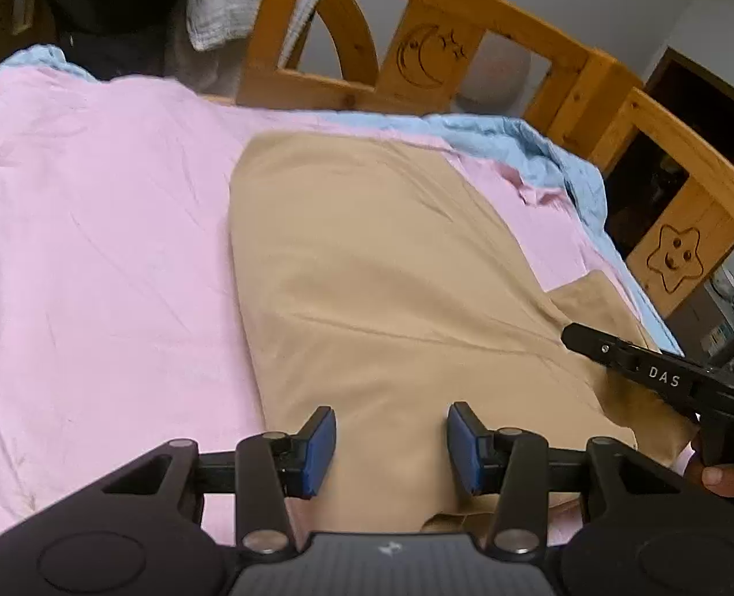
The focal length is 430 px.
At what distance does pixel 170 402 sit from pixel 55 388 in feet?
0.23

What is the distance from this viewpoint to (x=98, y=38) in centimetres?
58.9

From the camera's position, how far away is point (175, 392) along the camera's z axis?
0.739ft

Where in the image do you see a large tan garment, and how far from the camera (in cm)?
[388,283], 20.9 cm

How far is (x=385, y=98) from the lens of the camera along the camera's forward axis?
590mm

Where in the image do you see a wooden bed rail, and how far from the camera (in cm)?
(445, 29), 52.2 cm

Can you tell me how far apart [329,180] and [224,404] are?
0.15 m

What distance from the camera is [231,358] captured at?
256 mm

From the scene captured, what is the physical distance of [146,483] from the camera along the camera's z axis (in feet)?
0.27

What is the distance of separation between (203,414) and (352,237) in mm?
126

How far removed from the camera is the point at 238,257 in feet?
0.76

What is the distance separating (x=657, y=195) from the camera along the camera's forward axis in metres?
2.35

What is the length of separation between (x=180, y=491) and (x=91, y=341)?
19.8cm

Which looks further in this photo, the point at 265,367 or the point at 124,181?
the point at 124,181

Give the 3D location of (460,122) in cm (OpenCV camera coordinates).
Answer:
(14.0, -27.1, 61.9)

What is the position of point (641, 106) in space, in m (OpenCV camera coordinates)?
(0.446, -0.323, 0.561)

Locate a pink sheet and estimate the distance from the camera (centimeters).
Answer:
[87,272], 25.4 centimeters

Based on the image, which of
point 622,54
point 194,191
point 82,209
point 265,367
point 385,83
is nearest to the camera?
point 265,367

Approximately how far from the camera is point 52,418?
0.18 meters

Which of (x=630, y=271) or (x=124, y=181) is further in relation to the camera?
(x=630, y=271)
